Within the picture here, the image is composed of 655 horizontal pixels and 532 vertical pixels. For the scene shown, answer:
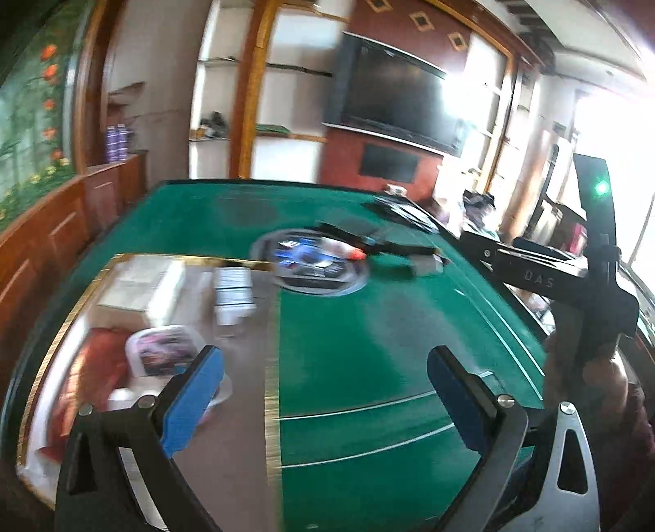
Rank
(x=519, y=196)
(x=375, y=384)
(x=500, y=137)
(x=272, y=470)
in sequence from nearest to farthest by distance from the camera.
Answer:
1. (x=272, y=470)
2. (x=375, y=384)
3. (x=500, y=137)
4. (x=519, y=196)

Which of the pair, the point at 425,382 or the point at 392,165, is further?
the point at 392,165

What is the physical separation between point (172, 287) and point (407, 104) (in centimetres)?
182.0

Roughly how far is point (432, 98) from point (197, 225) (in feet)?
6.06

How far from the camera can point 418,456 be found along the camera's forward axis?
0.17m

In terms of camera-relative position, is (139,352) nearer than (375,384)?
Yes

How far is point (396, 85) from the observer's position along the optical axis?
1.29 m

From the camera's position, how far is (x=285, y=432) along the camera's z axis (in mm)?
178

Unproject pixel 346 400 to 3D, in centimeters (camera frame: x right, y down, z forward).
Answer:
(1.8, 11.7, 21.4)

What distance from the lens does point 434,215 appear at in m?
1.91

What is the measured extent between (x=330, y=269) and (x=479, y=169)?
240.8cm

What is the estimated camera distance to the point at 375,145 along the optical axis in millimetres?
1648

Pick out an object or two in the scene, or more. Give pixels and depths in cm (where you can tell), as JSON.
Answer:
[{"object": "cartoon-print case", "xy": [161, 352], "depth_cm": 17.4}, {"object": "red packet", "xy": [96, 368]}, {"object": "orange cap", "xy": [352, 254], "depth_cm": 40.7}, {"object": "gold-rimmed tray", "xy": [268, 409], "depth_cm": 19.0}]

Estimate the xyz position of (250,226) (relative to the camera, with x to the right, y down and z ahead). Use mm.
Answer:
(-146, -93, 461)

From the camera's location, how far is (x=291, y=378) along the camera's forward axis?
0.734ft

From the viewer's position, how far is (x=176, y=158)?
1349 millimetres

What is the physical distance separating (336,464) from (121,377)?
20.2cm

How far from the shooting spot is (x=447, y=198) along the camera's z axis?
1.88 meters
